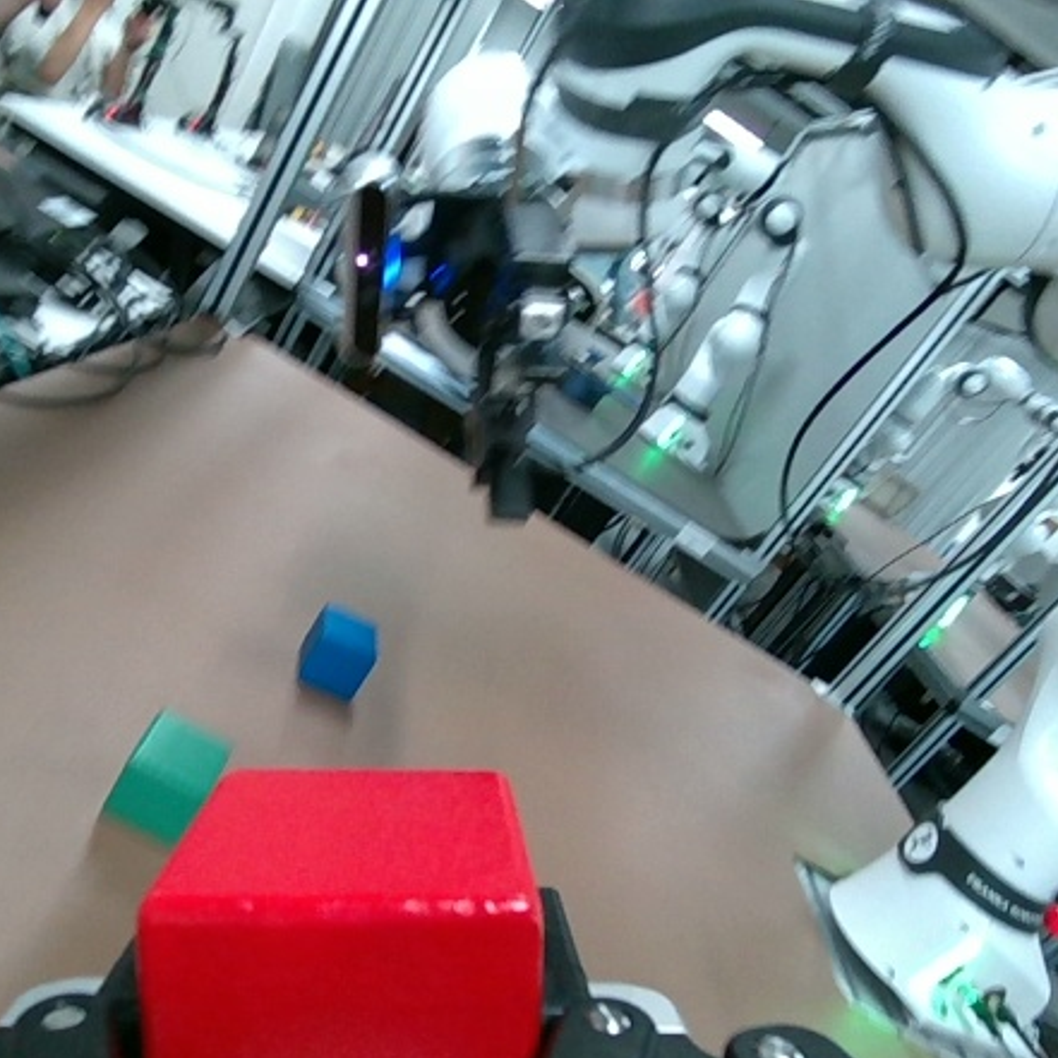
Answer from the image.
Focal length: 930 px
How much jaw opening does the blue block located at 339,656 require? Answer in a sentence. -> The span of the blue block located at 339,656 from edge to edge is 5.7 cm.
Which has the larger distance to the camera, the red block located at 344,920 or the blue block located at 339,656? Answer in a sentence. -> Out of the red block located at 344,920 and the blue block located at 339,656, the one further from the camera is the blue block.
